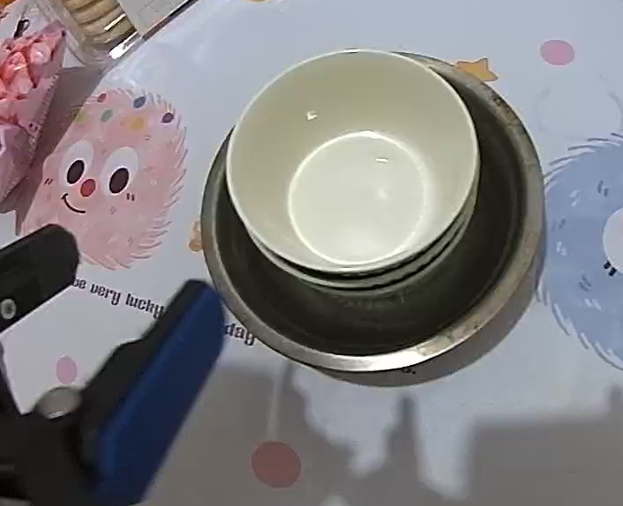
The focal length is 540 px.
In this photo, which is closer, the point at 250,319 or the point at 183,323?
the point at 183,323

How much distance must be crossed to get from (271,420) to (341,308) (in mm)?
84

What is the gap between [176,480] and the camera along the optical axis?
0.317 m

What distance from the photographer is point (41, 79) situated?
1.302 ft

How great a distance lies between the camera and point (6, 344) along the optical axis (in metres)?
0.388

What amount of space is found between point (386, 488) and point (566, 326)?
136mm

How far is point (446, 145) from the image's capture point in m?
0.256

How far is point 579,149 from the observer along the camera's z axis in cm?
31.0

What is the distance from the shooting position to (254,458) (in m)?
0.309

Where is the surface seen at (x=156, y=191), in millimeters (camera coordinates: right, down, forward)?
(-116, -41, 391)

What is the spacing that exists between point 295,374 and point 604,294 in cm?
18.5

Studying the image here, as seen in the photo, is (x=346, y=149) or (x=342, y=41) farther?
(x=342, y=41)

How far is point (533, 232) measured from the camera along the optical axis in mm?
251

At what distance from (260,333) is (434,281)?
93mm

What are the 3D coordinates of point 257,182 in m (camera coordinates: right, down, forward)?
(-0.027, -0.034, 0.270)

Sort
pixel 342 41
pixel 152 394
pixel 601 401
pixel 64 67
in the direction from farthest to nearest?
pixel 64 67 > pixel 342 41 > pixel 601 401 > pixel 152 394

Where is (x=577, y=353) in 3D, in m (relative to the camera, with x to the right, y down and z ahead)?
(0.143, 0.062, 0.273)

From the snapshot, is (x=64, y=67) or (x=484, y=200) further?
(x=64, y=67)

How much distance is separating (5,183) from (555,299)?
1.348 ft

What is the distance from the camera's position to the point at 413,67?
24.7 centimetres

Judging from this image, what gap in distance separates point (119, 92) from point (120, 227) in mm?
131

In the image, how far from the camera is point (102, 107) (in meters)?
0.440

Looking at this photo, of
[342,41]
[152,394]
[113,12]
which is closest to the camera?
[152,394]
